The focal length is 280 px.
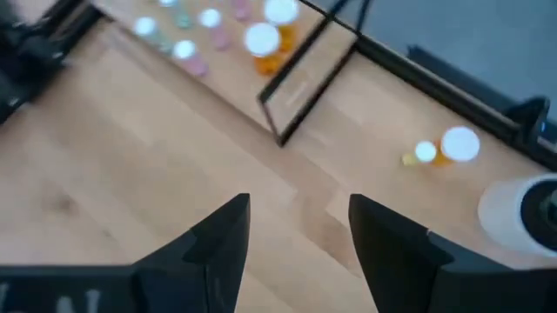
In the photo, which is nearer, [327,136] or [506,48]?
[327,136]

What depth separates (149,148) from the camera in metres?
0.470

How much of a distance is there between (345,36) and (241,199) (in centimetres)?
39.2

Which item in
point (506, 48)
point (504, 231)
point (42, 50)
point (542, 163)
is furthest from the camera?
point (506, 48)

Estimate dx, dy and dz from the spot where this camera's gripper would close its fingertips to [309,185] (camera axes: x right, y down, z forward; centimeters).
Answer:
(3.7, 2.9, 32.1)

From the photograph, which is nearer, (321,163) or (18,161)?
(321,163)

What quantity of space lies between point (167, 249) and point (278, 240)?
37.5 centimetres

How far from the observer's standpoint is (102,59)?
511mm

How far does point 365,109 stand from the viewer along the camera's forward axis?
0.441 metres

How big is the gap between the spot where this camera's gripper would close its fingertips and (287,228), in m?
0.327

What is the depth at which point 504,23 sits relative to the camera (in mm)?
1231

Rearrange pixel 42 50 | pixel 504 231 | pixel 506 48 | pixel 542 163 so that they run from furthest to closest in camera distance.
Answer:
pixel 506 48, pixel 42 50, pixel 542 163, pixel 504 231

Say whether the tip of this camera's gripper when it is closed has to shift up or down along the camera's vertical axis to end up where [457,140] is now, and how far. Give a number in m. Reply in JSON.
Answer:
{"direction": "up", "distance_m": 0.037}

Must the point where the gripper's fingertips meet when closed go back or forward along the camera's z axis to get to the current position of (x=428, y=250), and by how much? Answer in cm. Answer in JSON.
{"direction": "back", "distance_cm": 4.8}

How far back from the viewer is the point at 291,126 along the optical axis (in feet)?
1.393

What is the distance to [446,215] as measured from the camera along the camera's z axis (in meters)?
0.403

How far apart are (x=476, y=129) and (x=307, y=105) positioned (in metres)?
0.258

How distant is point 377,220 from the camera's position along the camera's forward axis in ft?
0.281

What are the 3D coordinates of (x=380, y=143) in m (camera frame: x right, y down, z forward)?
(0.157, -0.017, 0.430)

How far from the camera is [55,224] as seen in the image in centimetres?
46.4

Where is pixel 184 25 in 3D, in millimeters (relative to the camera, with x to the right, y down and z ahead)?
(-149, -207, 447)

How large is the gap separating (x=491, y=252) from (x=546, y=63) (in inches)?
49.22

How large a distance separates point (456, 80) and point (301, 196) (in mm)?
296

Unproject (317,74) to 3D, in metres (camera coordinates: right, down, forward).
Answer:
(0.057, -0.118, 0.411)

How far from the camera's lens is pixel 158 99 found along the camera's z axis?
484 millimetres

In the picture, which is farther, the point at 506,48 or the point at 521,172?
the point at 506,48

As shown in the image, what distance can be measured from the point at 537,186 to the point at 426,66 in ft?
0.710
